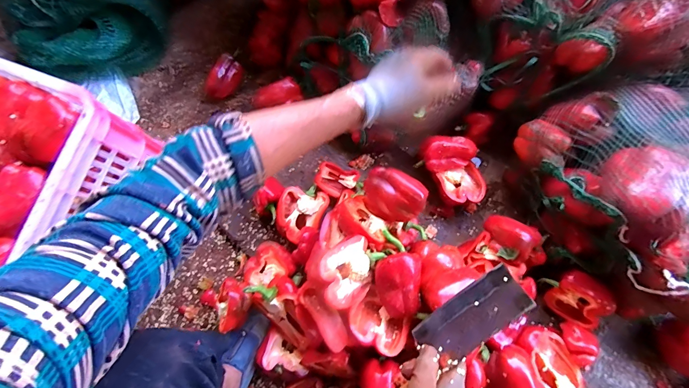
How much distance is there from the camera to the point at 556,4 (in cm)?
53.5

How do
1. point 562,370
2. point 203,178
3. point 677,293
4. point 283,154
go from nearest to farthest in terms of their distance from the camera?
point 203,178, point 283,154, point 677,293, point 562,370

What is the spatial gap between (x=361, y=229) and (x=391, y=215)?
0.061 meters

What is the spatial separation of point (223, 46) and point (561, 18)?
2.488ft

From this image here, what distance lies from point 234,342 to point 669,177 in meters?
0.708

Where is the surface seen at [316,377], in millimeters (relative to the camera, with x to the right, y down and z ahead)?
(-52, 342, 623)

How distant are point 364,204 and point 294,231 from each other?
0.468 ft

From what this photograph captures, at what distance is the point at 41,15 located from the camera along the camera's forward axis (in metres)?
0.743

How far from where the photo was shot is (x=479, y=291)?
1.408ft

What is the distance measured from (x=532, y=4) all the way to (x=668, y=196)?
0.352m

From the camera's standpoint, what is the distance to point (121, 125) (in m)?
0.506

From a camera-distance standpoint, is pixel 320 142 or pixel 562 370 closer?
pixel 320 142

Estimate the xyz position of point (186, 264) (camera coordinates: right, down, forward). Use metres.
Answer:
(-0.329, 0.146, 0.693)

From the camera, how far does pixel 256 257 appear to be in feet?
2.048

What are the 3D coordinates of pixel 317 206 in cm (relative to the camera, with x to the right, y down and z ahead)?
(-5.3, 2.4, 64.0)

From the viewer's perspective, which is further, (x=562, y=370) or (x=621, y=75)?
(x=562, y=370)

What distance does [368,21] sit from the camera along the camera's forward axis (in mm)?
576

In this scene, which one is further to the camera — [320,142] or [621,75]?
[621,75]

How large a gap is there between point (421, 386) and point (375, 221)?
261mm

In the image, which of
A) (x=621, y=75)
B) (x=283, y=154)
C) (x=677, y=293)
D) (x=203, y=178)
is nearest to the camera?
(x=203, y=178)

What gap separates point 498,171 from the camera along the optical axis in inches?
27.89

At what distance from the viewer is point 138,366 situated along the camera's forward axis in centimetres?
26.0

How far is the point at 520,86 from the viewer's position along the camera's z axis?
615 millimetres
